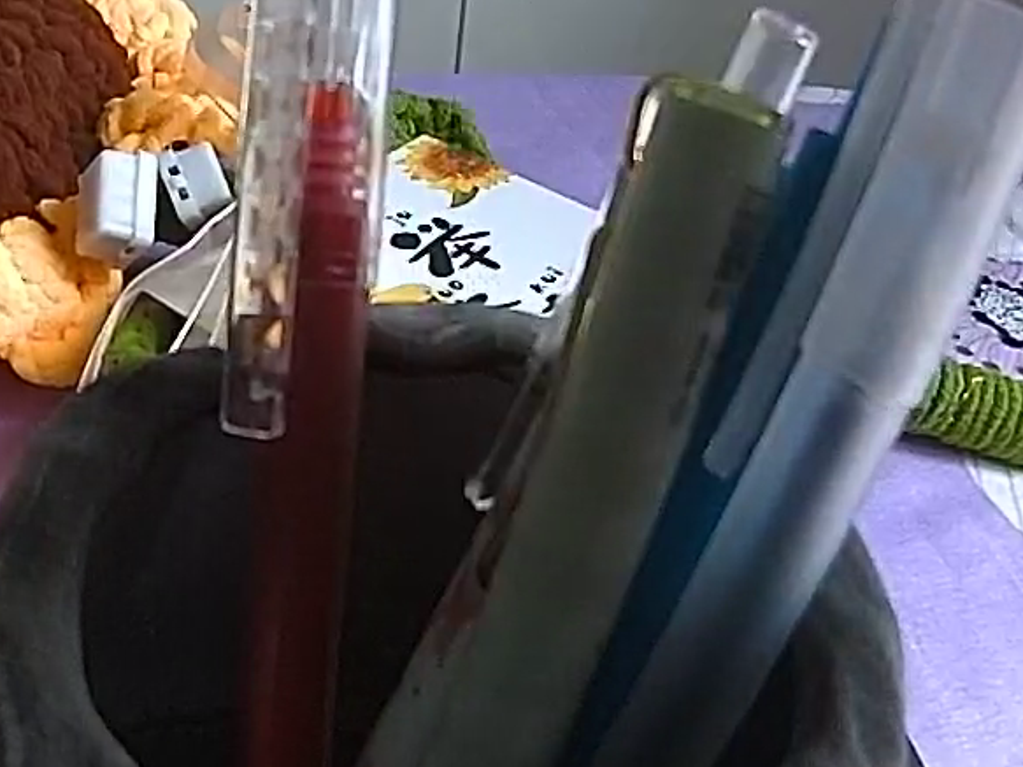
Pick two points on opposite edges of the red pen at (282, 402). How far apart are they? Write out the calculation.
Actual size ≈ 1.1 cm
Edges: (224, 398), (360, 408)
Size in pixels = √((360 - 224)² + (408 - 398)²) = 136 px
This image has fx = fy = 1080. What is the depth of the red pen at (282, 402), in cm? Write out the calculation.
Distance = focal length × actual size / size in pixels = 1080 × 1.1 / 136 = 8.7 cm
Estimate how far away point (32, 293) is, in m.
0.233
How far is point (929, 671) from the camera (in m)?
0.198
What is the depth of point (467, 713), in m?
0.079
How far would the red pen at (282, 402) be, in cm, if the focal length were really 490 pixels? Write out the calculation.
Distance = focal length × actual size / size in pixels = 490 × 1.1 / 136 = 4.0 cm
